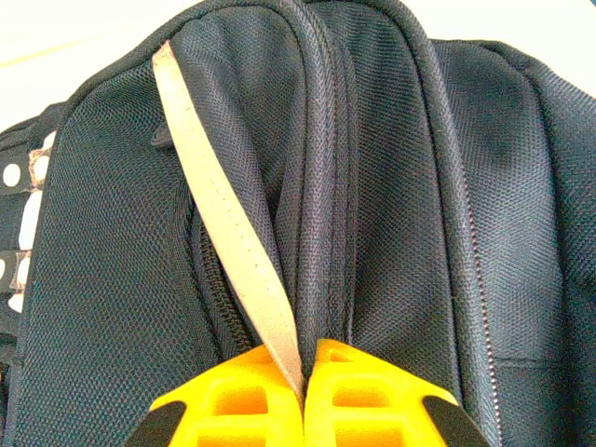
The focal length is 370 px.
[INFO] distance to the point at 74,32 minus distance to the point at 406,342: 0.327 metres
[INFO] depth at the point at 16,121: 0.368 metres
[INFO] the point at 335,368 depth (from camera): 0.074 metres
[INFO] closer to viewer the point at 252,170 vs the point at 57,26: The point at 252,170
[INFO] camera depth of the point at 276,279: 0.080 metres
